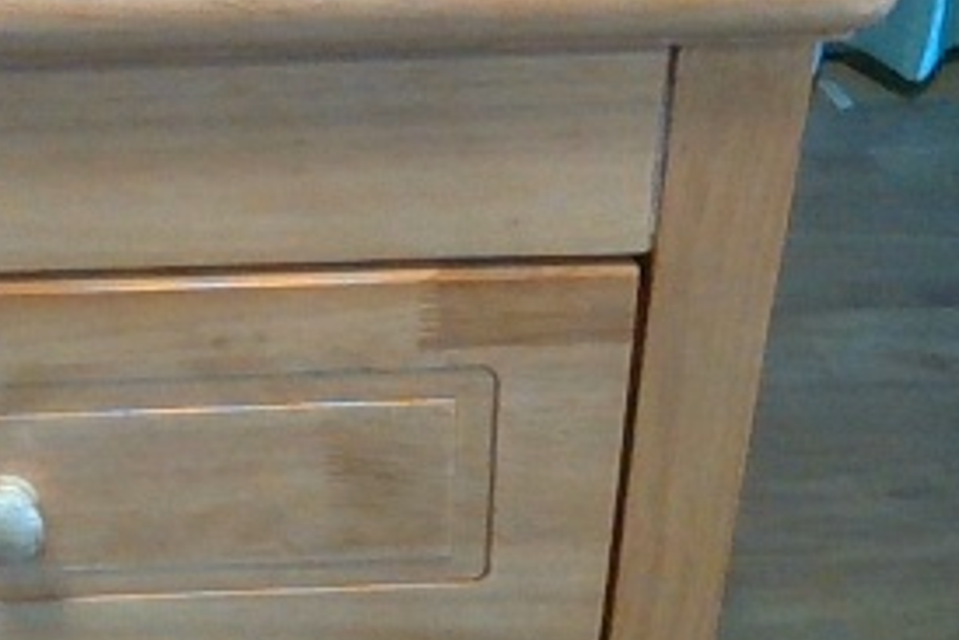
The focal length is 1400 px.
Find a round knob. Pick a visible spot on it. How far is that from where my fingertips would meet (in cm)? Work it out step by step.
Where the fingertips would meet: at (454, 623), depth ≈ 10.0 cm
Round knob: at (5, 529), depth ≈ 39.8 cm
Ahead = object depth - fingertip depth = 39.8 - 10.0 = 29.8 cm
Right of the fingertips ≈ -10.5 cm
Down from the fingertips ≈ 4.0 cm
Distance = √(ahead² + right² + down²) = √(29.8² + (-10.5)² + 4.0²) = 31.8 cm
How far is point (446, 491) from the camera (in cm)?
42.1
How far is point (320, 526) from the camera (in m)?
0.426
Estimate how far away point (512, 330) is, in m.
0.391
